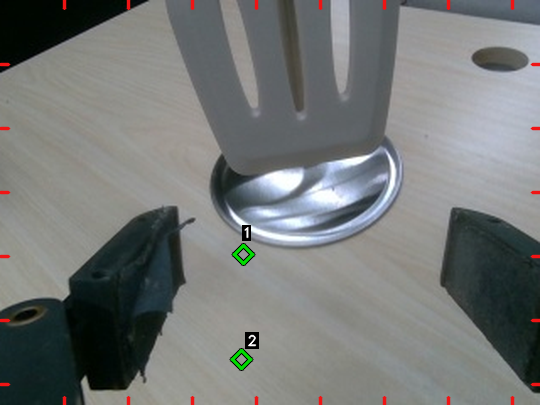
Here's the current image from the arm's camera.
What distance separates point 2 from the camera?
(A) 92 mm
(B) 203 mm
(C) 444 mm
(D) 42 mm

(B)

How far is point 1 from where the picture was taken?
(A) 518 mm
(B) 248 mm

(B)

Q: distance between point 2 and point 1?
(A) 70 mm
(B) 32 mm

(A)

